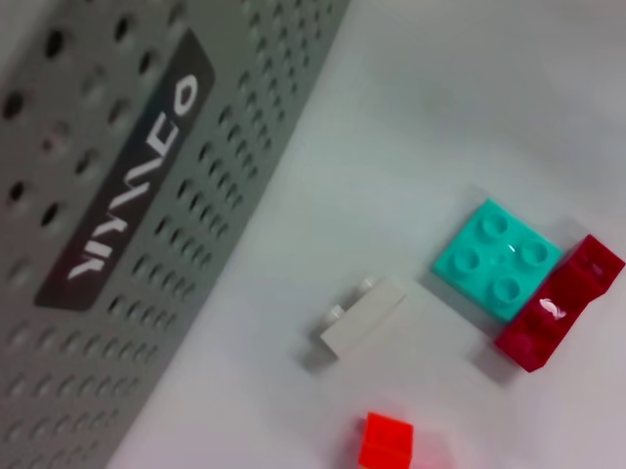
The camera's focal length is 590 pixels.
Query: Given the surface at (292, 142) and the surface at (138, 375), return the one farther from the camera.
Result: the surface at (292, 142)
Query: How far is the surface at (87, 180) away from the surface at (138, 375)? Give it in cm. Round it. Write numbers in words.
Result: nine centimetres
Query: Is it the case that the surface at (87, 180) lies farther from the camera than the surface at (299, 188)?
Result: nope
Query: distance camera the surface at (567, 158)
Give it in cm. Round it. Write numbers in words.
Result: twenty-two centimetres
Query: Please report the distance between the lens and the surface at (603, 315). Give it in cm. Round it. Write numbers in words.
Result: twenty-one centimetres
